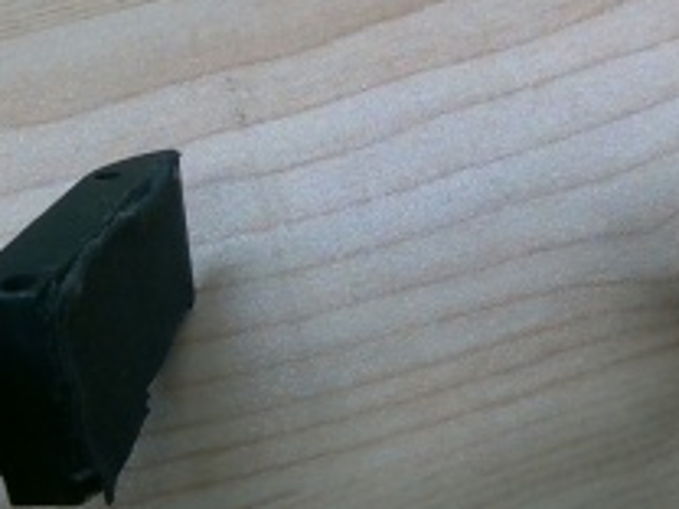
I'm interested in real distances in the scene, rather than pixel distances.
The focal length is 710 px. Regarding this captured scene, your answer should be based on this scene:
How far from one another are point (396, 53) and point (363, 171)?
0.025m

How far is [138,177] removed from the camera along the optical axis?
0.289ft

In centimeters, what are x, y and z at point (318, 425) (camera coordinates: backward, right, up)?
(-10.6, -0.3, -2.5)

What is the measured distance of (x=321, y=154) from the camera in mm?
122

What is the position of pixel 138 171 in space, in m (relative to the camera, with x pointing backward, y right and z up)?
(-0.090, -0.025, 0.011)

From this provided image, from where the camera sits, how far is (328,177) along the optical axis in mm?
121

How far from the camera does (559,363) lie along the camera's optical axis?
0.352ft

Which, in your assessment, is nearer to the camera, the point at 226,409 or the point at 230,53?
the point at 226,409

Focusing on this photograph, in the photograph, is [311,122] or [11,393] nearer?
[11,393]

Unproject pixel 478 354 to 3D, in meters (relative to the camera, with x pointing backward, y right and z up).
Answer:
(-0.109, 0.021, -0.015)

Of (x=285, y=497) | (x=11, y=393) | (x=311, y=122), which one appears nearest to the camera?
(x=11, y=393)

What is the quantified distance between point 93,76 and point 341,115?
4.6 centimetres

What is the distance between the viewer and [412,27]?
131mm

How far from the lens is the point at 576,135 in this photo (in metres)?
0.122

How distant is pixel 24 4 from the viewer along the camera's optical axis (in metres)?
0.136

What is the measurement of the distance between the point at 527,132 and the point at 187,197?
0.060 m

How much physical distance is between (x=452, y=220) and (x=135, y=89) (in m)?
0.061

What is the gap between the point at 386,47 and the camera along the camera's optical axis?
13.0 centimetres

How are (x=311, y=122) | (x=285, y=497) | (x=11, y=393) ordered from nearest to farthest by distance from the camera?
(x=11, y=393), (x=285, y=497), (x=311, y=122)

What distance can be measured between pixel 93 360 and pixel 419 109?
7.4 centimetres

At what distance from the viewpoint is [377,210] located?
118 mm

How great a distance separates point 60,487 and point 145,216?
30 mm
